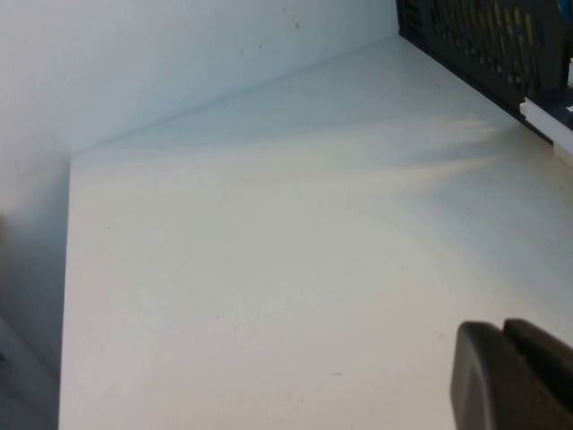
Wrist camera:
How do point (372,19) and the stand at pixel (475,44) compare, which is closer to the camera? the stand at pixel (475,44)
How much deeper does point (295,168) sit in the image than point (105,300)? approximately 69mm
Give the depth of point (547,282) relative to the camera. approximately 313mm
